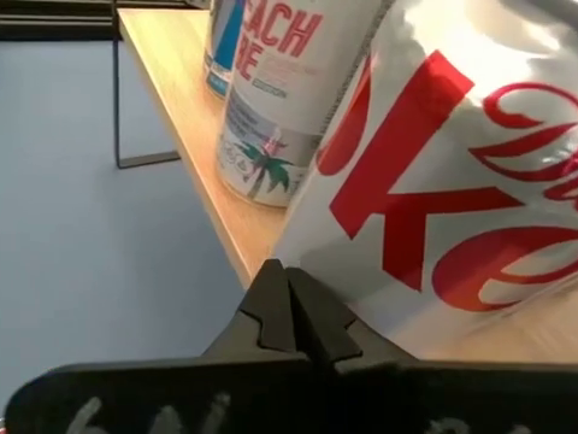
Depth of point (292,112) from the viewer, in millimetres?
134mm.

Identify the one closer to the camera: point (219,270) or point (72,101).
Point (219,270).

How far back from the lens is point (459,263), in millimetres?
82mm.

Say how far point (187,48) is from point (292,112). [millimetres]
128mm.

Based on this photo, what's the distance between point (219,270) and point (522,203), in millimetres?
266mm.

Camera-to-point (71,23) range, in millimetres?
439mm.

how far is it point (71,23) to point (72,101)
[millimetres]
131mm.

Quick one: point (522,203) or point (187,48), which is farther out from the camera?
Point (187,48).

